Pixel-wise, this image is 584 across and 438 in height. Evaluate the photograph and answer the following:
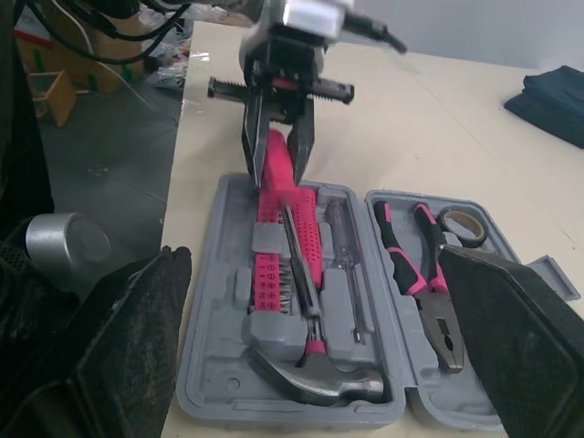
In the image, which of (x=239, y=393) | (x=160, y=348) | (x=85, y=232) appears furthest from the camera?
(x=85, y=232)

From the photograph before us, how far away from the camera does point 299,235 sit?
252 millimetres

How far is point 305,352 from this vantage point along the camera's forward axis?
0.198m

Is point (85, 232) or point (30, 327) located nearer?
point (30, 327)

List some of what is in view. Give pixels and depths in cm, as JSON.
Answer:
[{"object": "pink bit strip", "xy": [271, 273], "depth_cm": 22.9}]

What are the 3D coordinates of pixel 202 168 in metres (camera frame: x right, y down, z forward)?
(-0.082, -0.047, 0.323)

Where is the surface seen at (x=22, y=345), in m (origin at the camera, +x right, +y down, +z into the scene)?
(-0.212, 0.098, 0.277)

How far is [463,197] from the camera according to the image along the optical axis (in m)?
0.370

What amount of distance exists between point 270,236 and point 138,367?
187 mm

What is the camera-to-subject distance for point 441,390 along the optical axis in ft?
0.641

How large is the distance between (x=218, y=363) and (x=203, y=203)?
14.0cm

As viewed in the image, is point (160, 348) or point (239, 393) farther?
point (239, 393)

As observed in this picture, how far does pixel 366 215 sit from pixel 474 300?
20.6cm

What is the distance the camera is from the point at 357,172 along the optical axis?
0.364 meters

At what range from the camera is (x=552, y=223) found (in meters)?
0.369

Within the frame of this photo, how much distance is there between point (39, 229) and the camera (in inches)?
13.65

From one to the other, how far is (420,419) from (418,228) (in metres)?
0.152

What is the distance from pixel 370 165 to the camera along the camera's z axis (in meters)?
0.381
